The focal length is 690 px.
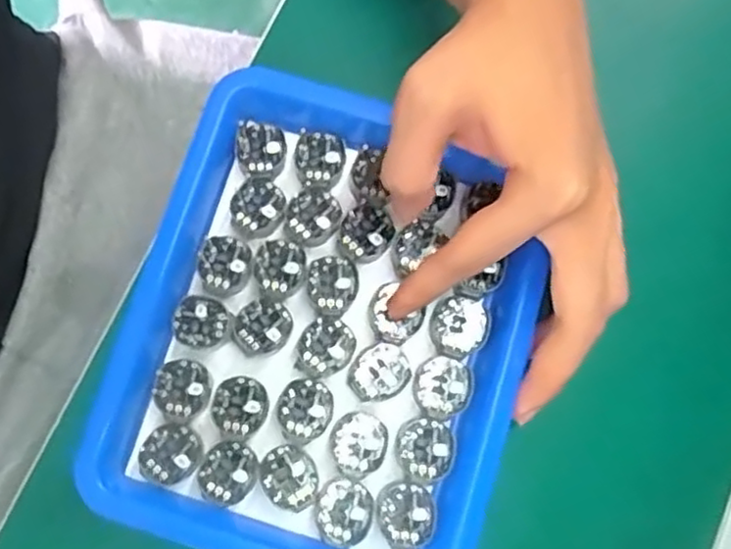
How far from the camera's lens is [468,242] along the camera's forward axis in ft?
0.94

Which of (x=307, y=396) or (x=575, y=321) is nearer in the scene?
(x=575, y=321)

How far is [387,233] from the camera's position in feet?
1.09

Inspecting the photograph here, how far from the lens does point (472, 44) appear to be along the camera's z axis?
273 mm

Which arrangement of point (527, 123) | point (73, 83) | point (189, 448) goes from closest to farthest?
point (527, 123), point (189, 448), point (73, 83)

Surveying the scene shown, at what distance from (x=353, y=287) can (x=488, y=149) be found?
0.09 metres

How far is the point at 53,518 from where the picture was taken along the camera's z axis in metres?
0.41

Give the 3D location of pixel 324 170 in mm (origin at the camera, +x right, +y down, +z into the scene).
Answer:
(-20, -51, 335)

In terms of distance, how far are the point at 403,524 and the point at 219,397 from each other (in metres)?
0.10

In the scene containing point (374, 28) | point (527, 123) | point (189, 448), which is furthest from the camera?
point (374, 28)

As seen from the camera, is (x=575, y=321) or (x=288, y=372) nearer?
(x=575, y=321)

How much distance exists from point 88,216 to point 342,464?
23.7 cm

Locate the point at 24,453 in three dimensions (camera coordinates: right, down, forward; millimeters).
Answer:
(-211, 111, 407)

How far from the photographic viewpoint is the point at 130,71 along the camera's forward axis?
1.448 feet

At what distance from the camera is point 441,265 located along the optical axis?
29.3cm

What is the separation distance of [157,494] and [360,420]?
0.10 metres

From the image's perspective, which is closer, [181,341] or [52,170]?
[181,341]

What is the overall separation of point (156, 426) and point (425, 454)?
0.12m

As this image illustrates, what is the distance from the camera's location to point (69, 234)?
41.4cm

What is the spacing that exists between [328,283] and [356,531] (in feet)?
0.37

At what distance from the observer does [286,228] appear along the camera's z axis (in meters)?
0.33

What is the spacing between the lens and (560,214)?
0.860ft

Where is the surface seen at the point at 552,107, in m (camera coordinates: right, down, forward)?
(0.070, -0.063, 0.268)
